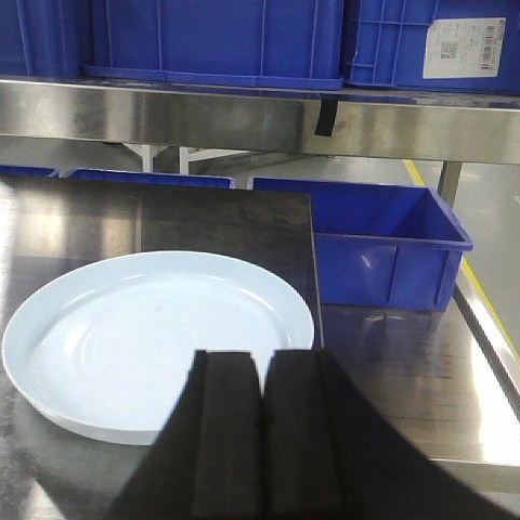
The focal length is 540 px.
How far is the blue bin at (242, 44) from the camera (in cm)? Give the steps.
Real size ≈ 33.6 cm
Opposite edges: (94, 44), (339, 44)
Size in pixels = 339 − 94 = 245 px
Depth = focal length × real size / size in pixels = 540 × 33.6 / 245 = 74.1 cm
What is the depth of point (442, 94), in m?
0.719
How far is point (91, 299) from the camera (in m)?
0.393
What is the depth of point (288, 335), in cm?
34.6
